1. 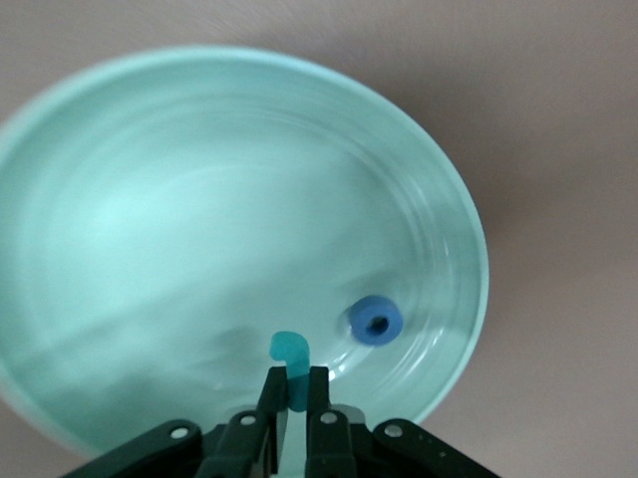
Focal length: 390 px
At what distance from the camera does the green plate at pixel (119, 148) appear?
13.4 centimetres
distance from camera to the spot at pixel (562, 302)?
19.8 centimetres
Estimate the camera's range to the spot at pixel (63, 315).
15.2 centimetres
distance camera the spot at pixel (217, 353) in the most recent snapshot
18.1 centimetres
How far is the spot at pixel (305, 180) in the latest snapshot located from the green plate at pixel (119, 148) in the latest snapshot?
6.7 centimetres
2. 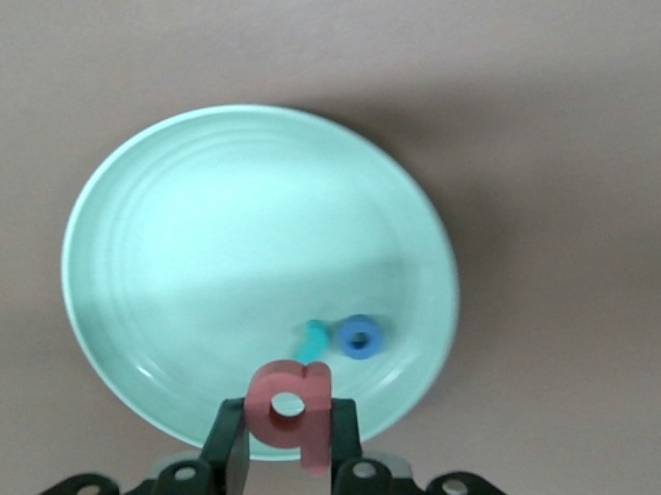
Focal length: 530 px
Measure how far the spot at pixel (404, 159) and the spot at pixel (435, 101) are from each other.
3.1 centimetres
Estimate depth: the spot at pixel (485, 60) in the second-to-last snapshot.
14.7 centimetres
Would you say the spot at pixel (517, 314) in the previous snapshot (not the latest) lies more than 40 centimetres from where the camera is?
No
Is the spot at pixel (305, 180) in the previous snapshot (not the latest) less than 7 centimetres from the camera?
No
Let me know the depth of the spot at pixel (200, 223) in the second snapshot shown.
26.8 centimetres
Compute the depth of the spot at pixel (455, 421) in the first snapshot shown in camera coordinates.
22.7 centimetres
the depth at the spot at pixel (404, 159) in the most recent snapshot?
26.0 centimetres
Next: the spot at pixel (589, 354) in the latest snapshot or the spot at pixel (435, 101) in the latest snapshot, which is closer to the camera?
The spot at pixel (435, 101) in the latest snapshot
